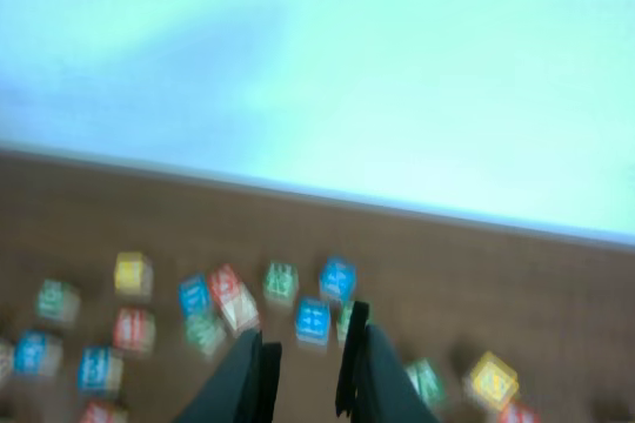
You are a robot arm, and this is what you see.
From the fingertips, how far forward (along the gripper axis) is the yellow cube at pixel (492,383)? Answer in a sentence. Counting only the direction the gripper points, the yellow cube at pixel (492,383) is ahead of the jaw tips by 17 cm.
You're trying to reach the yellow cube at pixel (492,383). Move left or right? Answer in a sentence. Relative to the gripper, the yellow cube at pixel (492,383) is on the right.
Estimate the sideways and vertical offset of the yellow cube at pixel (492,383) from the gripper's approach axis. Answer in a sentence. The alignment correction needed for the yellow cube at pixel (492,383) in the end effector's frame is 18 cm to the right and 21 cm down.
